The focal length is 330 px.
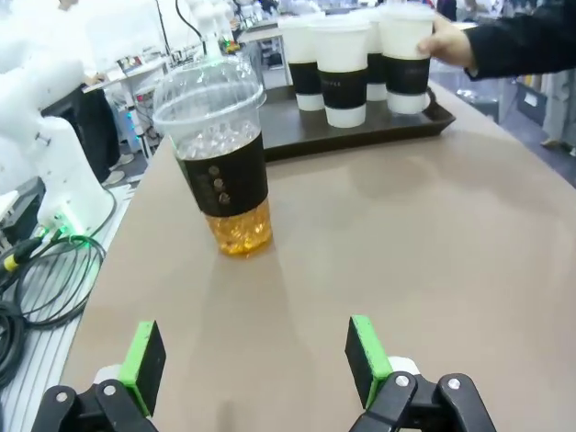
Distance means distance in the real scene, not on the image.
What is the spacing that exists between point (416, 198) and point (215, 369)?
10.48 inches

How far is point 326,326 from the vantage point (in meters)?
0.241

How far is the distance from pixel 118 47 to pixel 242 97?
2241 millimetres

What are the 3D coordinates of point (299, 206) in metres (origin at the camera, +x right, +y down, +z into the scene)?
(0.012, -0.011, 0.370)

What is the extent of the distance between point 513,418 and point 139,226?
42.3 centimetres

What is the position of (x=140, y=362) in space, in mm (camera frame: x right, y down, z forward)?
(-46, 46, 90)

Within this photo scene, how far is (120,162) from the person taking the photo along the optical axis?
9.300ft

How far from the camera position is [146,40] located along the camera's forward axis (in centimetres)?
198.6

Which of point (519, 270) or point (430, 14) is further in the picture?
point (430, 14)

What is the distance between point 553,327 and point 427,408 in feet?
0.667

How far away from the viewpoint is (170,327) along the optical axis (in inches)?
10.22

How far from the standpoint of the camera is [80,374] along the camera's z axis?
8.84 inches

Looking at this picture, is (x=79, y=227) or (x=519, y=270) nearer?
(x=519, y=270)

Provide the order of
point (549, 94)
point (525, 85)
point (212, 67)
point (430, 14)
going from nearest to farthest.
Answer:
1. point (212, 67)
2. point (430, 14)
3. point (549, 94)
4. point (525, 85)

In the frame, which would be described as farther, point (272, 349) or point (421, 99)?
point (421, 99)

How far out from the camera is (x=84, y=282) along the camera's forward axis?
1.717ft

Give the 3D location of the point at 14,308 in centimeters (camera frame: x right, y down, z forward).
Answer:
(-50.7, 16.8, 44.8)

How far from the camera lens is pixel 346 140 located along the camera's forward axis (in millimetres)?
449

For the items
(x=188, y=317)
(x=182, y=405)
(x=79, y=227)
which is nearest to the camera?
(x=182, y=405)

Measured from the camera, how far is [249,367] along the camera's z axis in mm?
222

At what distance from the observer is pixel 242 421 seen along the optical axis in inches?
7.42

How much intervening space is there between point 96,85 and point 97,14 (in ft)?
1.786

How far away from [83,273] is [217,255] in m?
0.395
